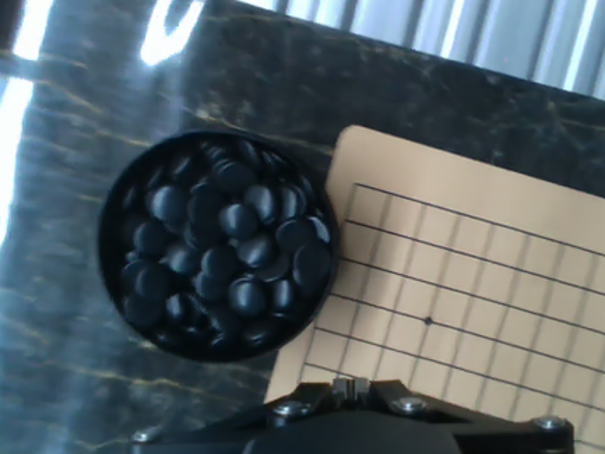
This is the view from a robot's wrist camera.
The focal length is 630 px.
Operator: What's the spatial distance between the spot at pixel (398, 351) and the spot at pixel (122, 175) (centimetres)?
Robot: 19.6
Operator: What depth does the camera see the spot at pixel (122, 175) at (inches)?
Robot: 13.6
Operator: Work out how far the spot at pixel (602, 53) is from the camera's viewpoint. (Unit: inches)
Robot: 14.9
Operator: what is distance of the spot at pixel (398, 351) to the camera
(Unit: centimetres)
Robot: 39.9
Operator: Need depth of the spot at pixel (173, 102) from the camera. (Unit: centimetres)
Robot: 39.3
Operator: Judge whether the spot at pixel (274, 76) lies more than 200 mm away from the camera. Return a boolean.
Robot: true
